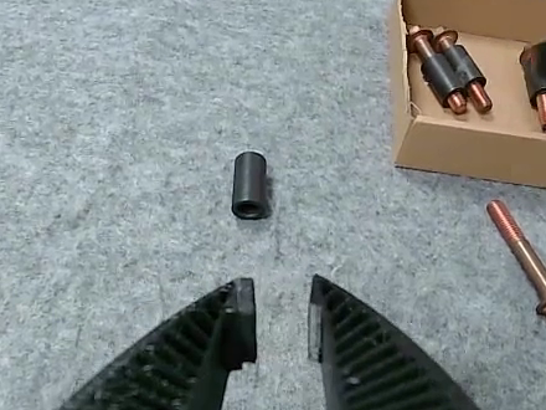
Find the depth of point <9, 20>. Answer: 16.4 in
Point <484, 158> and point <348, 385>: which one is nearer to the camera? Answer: point <348, 385>
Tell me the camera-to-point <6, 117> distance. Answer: 14.1 in
